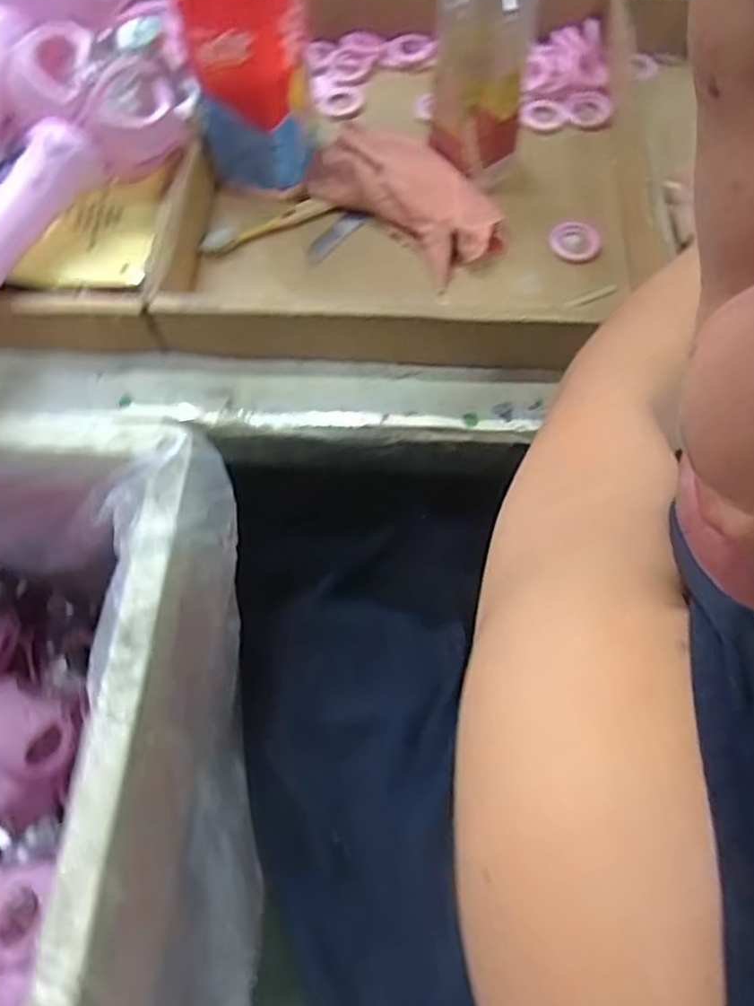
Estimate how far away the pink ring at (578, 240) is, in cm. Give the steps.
Opposite edges: (548, 242), (601, 242)
Actual span ≈ 4.1 cm
Span in pixels = 601 - 548 = 53 px
Focal length ≈ 710 px
Depth = focal length * actual span / span in pixels = 710 * 4.1 / 53 = 54.9 cm
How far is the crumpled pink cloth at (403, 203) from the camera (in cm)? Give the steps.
Opposite edges: (327, 140), (489, 254)
Actual span ≈ 15.7 cm
Span in pixels = sqrt((489 - 327)^2 + (254 - 140)^2) = 198 px
Depth = focal length * actual span / span in pixels = 710 * 15.7 / 198 = 56.3 cm
